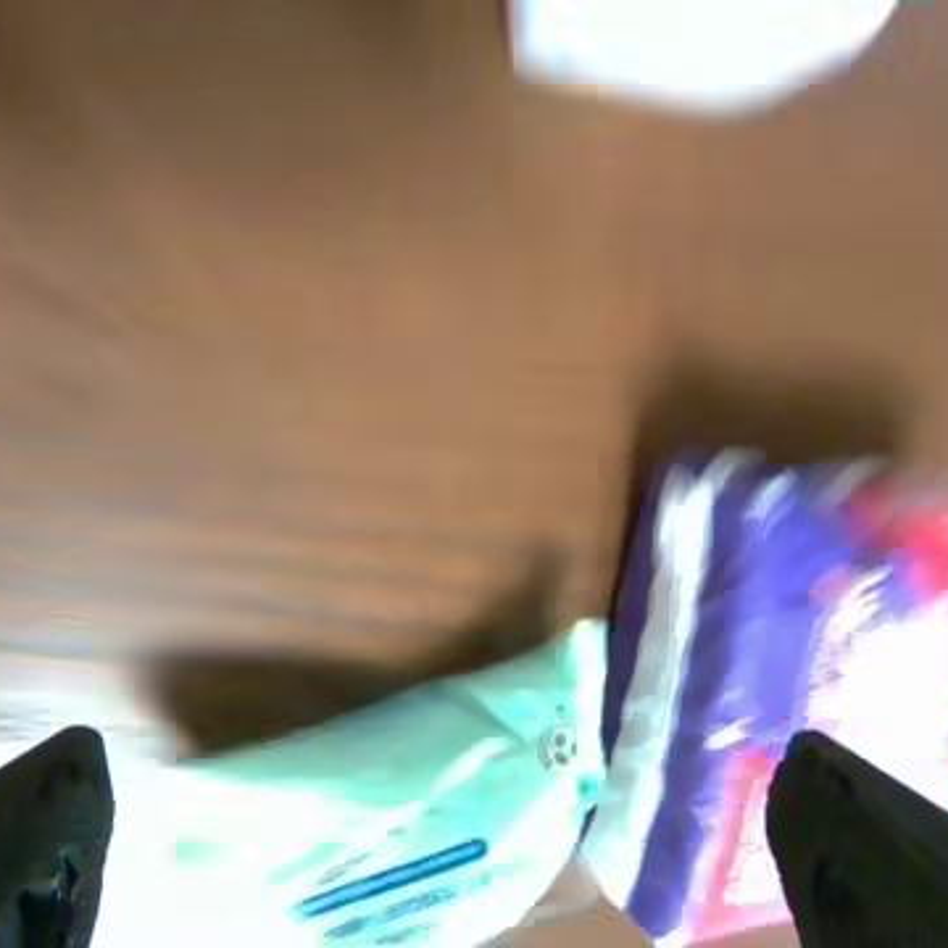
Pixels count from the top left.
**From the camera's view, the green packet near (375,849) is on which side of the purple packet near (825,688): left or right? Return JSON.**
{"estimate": "left"}

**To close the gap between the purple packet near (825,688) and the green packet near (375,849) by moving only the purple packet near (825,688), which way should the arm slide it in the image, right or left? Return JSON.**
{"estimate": "left"}

